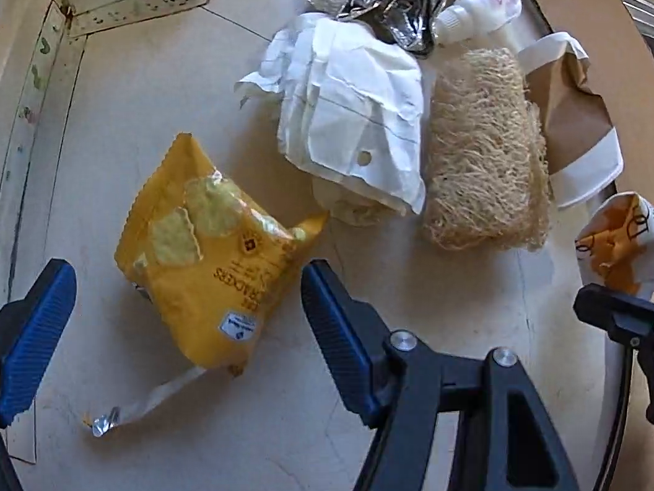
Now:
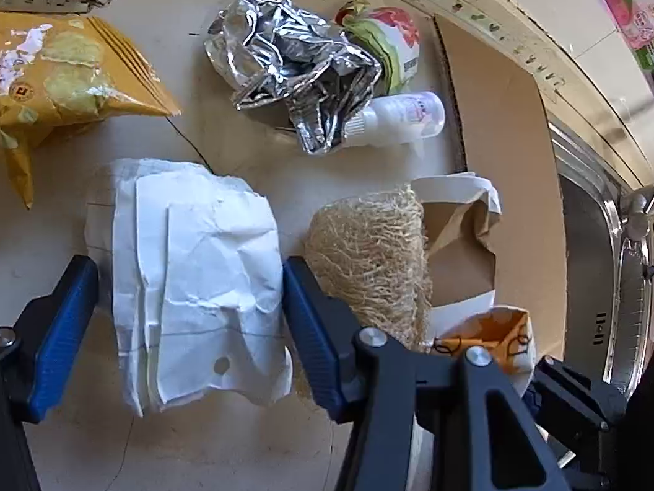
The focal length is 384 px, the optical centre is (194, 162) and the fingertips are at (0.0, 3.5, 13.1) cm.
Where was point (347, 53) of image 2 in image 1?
out of view
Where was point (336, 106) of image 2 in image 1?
[420, 11]
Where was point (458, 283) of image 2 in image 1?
[584, 130]
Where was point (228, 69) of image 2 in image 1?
[325, 0]
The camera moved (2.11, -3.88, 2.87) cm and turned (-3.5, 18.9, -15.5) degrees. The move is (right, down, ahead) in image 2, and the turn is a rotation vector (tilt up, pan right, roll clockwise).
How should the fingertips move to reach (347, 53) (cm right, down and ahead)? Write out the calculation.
Match in image 1: out of view, so can't triangulate
Estimated depth: about 15.9 cm
Right of the camera: about 6.9 cm
Down from the camera: about -5.0 cm
Offset = (right, down, depth) - fingertips = (6.9, -5.0, 15.9) - (0.0, 3.5, 13.1) = (6.9, -8.5, 2.8) cm
Between the fingers? no
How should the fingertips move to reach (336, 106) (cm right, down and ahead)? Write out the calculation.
Match in image 1: (420, 11)
Lens distortion: too large to triangulate
Estimated depth: about 16.1 cm
Right of the camera: about 6.3 cm
Down from the camera: about -2.5 cm
Offset = (right, down, depth) - fingertips = (6.3, -2.5, 16.1) - (0.0, 3.5, 13.1) = (6.3, -6.0, 3.0) cm
Between the fingers? no
